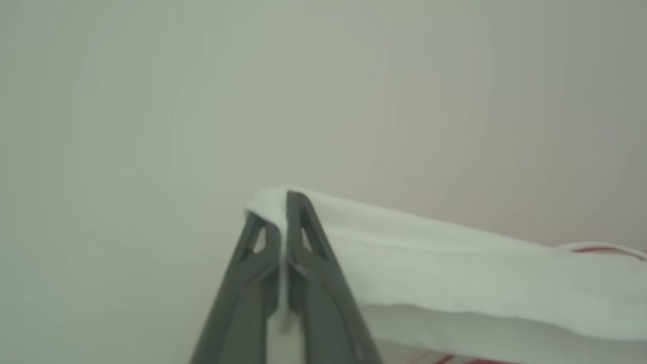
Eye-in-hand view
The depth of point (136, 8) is 21.0 cm.
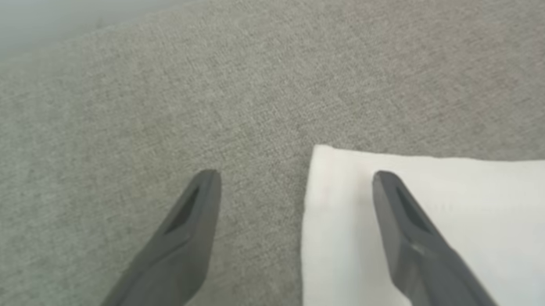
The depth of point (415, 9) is 17.2 cm.
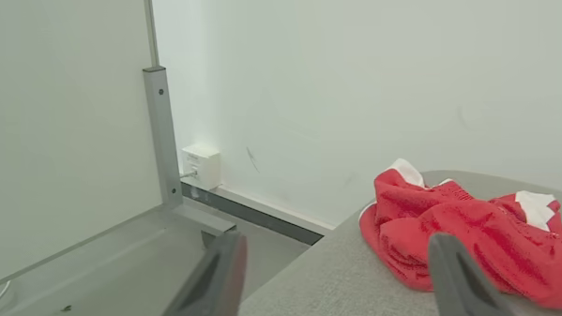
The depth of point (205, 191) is 115.1 cm.
